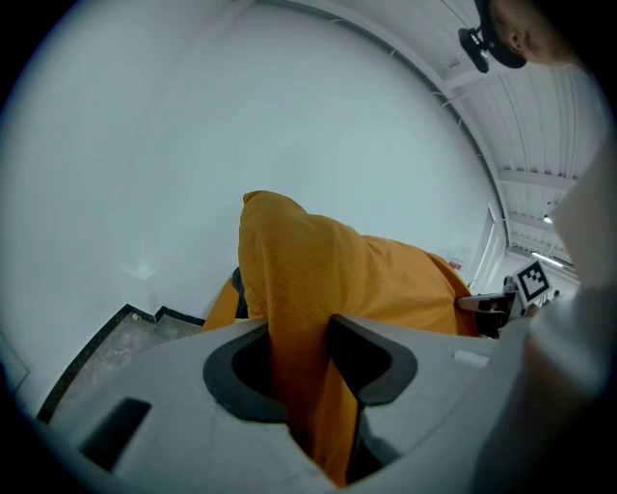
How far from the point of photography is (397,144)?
0.883 m

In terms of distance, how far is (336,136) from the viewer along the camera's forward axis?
0.772 metres

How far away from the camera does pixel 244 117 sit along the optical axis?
606 mm

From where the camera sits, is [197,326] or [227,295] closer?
[227,295]

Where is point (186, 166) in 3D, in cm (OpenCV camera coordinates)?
(-67.6, -43.4, 59.9)

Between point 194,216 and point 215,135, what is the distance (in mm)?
465

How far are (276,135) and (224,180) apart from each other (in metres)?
0.380

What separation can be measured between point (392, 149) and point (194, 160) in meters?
1.306

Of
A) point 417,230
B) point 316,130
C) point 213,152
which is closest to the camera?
point 213,152

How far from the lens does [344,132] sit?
77.6 cm

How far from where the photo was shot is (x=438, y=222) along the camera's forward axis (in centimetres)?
121.0

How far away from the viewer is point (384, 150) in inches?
34.44

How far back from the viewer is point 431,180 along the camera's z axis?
1.054 metres

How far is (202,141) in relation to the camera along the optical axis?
1.920 ft

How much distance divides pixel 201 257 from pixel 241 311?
403 millimetres

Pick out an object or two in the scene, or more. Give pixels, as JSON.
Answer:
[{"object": "orange cloth", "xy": [308, 319]}]

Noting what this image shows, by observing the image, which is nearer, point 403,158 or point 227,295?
point 227,295

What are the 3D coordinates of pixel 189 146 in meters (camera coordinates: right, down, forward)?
(-0.660, -0.545, 0.569)
